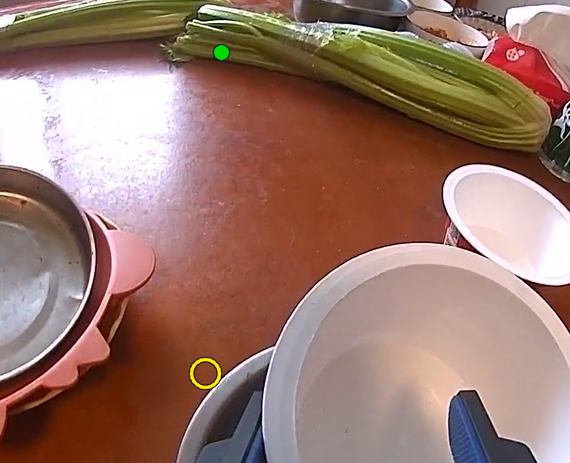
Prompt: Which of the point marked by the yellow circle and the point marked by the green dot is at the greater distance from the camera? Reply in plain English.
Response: Between the point marked by the yellow circle and the point marked by the green dot, the more distant from the lens is the point marked by the green dot.

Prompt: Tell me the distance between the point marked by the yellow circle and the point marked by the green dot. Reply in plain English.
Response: The distance separating the point marked by the yellow circle and the point marked by the green dot is roughly 0.35 metres.

